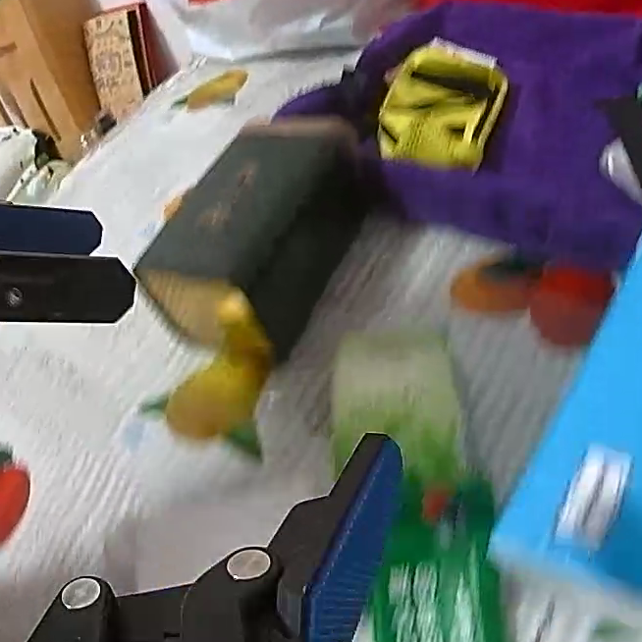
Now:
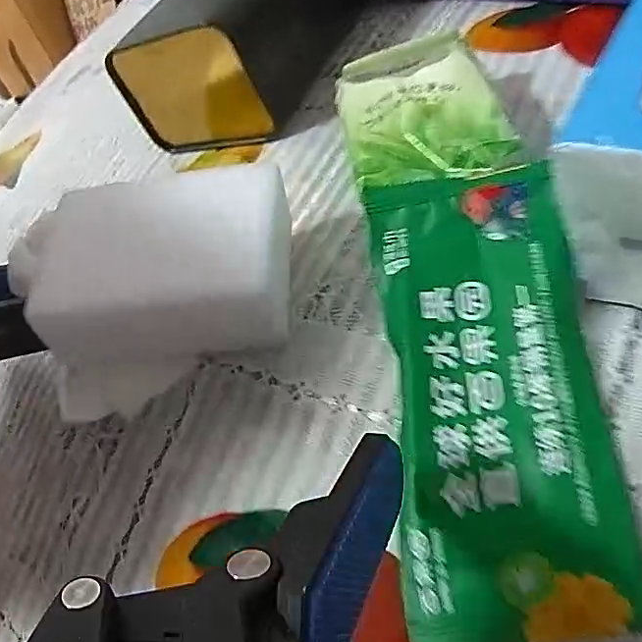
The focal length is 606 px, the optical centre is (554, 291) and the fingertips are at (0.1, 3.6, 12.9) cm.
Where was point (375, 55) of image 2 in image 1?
[367, 322]
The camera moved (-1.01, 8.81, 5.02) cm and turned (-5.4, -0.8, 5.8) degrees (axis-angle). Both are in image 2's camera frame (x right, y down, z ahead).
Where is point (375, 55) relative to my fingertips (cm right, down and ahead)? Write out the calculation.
Match in image 1: (367, 322)
Lens distortion: too large to triangulate
Depth: about 19.9 cm
Right of the camera: about -6.4 cm
Down from the camera: about -8.5 cm
From the fingertips = (right, down, depth) - fingertips = (-6.4, -8.5, 19.9) - (0.1, 3.6, 12.9) = (-6.5, -12.1, 7.0) cm
Would closing now pinch that exact spot? no
